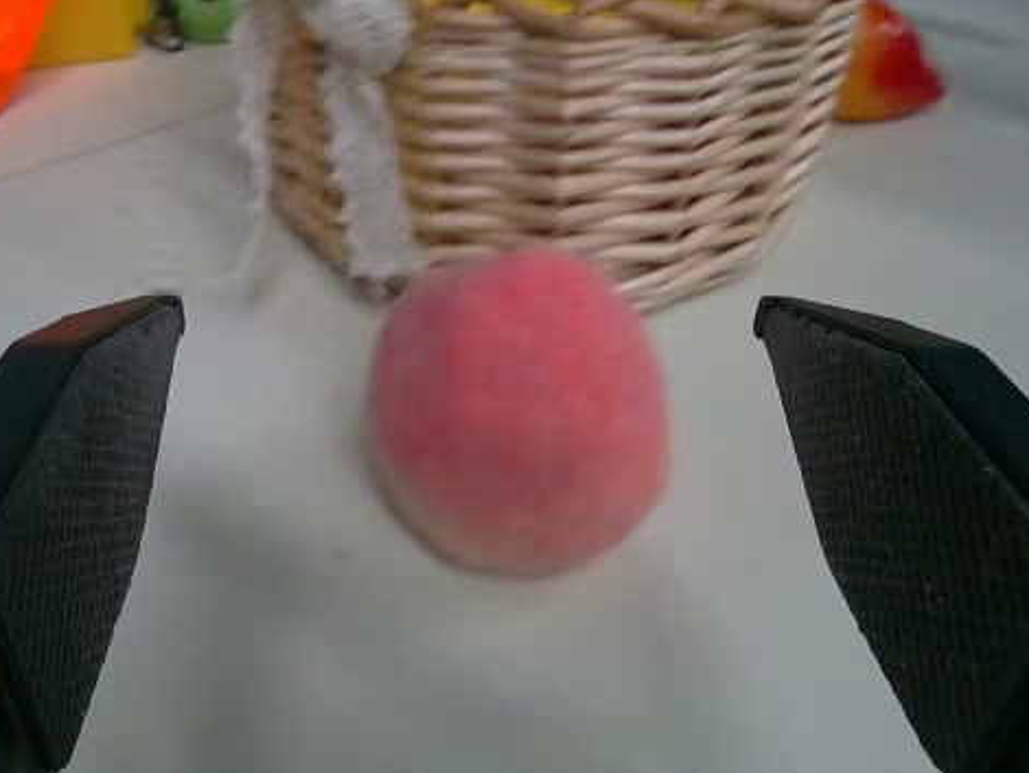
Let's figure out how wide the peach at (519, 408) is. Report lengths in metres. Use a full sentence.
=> The peach at (519, 408) is approximately 0.063 m in width.
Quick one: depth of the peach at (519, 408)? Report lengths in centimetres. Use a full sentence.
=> The distance from the camera to the peach at (519, 408) is 16.1 cm.
